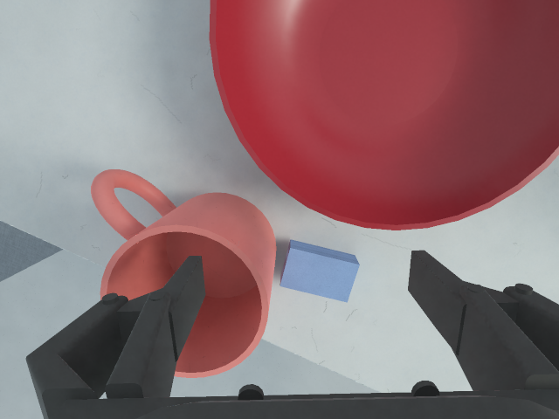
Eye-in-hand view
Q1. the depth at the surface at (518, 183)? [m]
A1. 0.160 m

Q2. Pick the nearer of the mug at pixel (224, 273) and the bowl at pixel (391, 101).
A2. the bowl

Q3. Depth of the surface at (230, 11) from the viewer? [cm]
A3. 15.4 cm

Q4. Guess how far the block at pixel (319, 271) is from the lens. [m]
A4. 0.203 m

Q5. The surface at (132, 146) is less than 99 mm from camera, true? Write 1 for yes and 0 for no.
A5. 0

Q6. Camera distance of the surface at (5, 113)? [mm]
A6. 203 mm

